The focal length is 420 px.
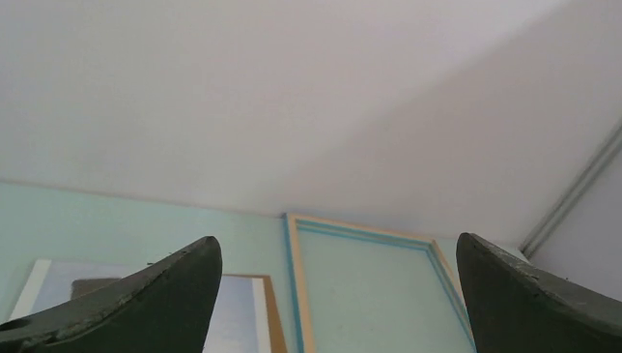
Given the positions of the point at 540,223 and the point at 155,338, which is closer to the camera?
the point at 155,338

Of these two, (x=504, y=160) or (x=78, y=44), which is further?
(x=504, y=160)

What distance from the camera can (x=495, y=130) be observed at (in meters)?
0.788

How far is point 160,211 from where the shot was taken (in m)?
0.705

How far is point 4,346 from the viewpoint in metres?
0.059

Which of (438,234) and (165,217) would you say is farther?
(438,234)

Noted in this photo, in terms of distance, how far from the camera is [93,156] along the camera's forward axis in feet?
2.149

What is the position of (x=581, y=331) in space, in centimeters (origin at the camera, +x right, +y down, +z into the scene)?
(4.7, 2.7, 6.7)

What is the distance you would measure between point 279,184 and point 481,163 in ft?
1.363

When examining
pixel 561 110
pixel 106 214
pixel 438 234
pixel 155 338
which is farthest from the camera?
pixel 438 234

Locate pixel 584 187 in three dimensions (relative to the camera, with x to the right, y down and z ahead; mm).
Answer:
(636, 24, 914)

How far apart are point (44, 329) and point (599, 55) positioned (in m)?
0.921

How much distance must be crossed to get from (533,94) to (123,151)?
28.56 inches

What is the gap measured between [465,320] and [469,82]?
0.424 m

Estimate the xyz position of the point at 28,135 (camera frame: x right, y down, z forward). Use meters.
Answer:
(-0.401, -0.057, 0.619)

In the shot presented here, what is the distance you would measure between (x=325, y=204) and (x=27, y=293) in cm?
47.8

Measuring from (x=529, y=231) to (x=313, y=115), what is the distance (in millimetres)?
667

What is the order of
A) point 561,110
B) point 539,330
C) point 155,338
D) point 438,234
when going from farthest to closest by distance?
1. point 438,234
2. point 561,110
3. point 155,338
4. point 539,330

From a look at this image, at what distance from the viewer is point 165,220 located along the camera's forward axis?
2.272ft

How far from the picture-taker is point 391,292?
0.725 metres

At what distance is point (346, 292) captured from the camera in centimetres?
68.8

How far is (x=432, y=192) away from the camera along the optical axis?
33.39 inches

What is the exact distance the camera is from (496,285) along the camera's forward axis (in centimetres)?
10.5
